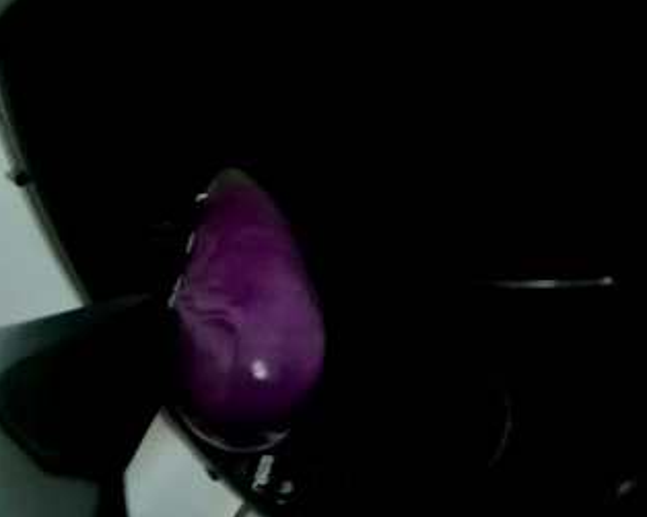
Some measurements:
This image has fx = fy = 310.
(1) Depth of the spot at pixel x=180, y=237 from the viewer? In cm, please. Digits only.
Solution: 17.7
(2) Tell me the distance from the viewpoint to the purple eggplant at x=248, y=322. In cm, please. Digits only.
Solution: 8.8
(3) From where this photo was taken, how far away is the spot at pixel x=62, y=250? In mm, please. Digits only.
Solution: 141
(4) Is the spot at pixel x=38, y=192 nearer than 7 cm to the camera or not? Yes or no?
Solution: No
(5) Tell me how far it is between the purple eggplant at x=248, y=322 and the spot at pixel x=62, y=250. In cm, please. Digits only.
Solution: 13.3
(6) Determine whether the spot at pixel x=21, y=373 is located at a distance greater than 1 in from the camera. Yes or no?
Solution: Yes
